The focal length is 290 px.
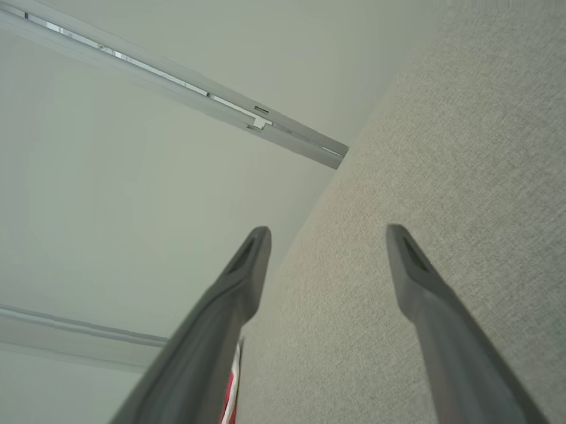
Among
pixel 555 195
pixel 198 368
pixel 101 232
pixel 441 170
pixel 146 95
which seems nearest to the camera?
pixel 198 368

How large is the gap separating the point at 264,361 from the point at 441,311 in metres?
0.415

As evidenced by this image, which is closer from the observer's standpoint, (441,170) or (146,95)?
(441,170)

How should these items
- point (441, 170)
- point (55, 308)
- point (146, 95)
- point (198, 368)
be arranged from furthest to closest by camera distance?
point (55, 308) → point (146, 95) → point (441, 170) → point (198, 368)

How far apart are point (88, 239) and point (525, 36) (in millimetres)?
1097

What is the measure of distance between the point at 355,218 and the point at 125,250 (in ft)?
2.895

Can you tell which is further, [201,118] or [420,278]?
[201,118]

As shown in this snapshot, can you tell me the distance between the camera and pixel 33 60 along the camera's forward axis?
66.2 centimetres

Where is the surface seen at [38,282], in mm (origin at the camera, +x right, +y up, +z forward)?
(-811, -237, 1046)

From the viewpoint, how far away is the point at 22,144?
0.773 meters

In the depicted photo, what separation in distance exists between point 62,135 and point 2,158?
0.181 m

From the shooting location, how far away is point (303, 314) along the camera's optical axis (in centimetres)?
34.9

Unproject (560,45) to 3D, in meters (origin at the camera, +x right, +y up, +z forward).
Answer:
(0.160, 0.097, 0.145)

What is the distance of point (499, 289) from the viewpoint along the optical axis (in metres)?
0.139

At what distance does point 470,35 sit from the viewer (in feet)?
0.748

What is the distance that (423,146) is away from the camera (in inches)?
9.23

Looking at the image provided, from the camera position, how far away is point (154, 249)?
97.2 centimetres

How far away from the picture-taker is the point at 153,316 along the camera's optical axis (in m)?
1.155

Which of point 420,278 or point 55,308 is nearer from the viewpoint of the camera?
point 420,278

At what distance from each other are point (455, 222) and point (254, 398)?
0.385 metres

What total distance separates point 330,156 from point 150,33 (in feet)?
1.591

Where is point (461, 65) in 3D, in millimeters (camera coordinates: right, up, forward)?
(149, 124, 225)

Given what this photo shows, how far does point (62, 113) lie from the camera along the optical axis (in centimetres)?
73.1
